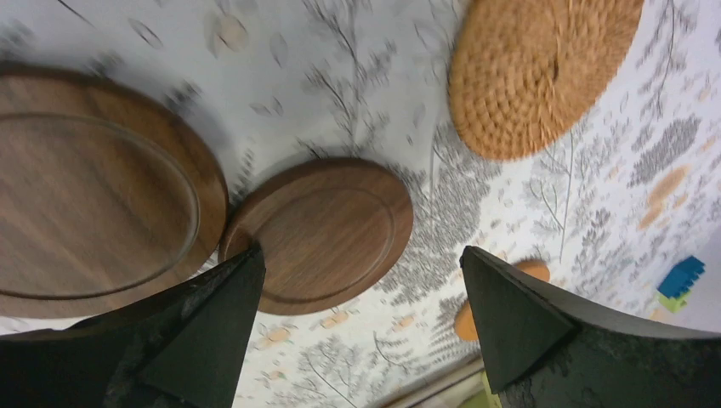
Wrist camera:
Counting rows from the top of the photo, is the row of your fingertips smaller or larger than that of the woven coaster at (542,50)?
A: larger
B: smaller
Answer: A
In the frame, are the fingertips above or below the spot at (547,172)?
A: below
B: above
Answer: A
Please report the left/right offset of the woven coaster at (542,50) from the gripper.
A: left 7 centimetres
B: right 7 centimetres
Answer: B
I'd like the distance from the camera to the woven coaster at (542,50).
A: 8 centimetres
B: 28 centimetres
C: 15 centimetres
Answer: C
